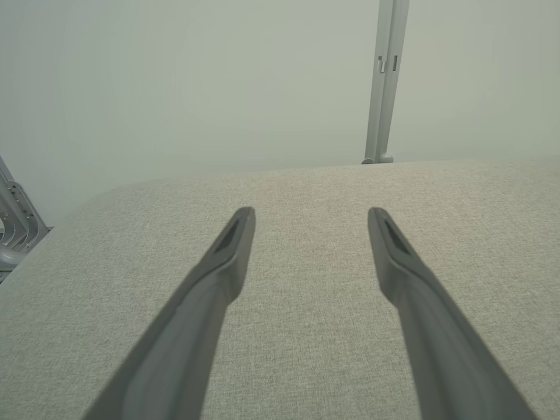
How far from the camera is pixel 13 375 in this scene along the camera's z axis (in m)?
0.236

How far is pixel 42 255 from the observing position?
366 mm

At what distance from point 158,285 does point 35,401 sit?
119mm

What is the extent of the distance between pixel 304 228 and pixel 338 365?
0.158 metres

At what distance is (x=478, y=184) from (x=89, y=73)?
32.70 inches

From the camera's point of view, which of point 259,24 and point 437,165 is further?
point 259,24

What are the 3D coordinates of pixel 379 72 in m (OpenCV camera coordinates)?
(0.247, -0.341, 0.674)

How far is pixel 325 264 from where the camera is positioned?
0.291 metres

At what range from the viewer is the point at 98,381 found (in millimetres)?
225

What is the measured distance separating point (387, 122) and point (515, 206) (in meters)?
0.467

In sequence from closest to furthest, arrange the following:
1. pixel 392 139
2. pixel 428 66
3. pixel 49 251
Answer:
pixel 49 251, pixel 428 66, pixel 392 139

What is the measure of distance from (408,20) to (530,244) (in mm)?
580

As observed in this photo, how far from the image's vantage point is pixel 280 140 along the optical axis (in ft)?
2.515

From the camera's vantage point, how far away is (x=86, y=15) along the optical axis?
602 mm

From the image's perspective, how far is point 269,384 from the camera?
211 mm

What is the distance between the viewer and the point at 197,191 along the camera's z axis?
1.462 feet

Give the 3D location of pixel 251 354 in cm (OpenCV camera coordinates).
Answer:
(-2.2, 11.3, 22.8)

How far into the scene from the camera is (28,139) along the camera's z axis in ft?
2.476

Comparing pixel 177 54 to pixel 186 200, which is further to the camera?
pixel 177 54

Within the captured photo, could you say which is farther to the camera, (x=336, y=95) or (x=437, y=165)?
(x=336, y=95)

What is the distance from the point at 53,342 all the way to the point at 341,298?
10.00 inches

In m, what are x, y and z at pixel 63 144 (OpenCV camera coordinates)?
(-0.561, -0.170, 0.765)

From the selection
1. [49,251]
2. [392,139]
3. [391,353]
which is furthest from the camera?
[392,139]
